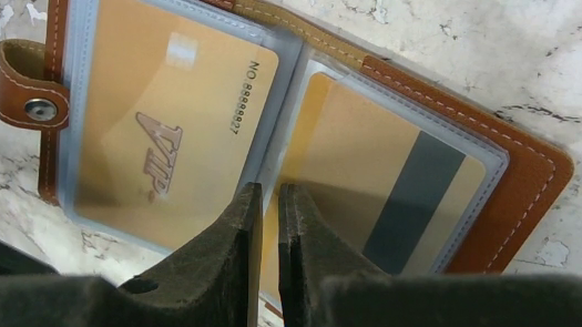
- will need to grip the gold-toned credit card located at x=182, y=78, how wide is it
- 5.6cm
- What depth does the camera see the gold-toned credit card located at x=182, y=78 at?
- 14.5cm
